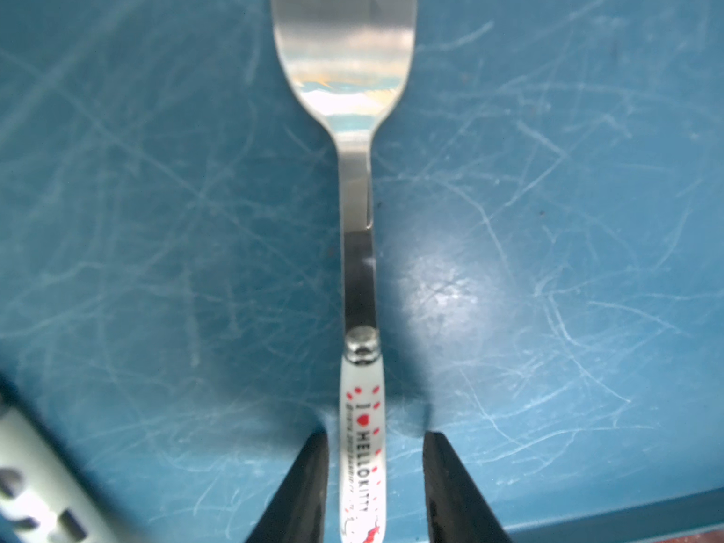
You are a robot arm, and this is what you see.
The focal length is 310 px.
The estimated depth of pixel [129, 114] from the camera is 55 mm.
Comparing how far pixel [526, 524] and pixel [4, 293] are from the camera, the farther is pixel [526, 524].
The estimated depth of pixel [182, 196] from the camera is 61 mm.
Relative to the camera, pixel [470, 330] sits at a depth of 84 mm.
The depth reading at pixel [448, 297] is 79 mm.
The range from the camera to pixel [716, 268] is 85 mm.
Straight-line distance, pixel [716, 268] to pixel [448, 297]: 80 mm.
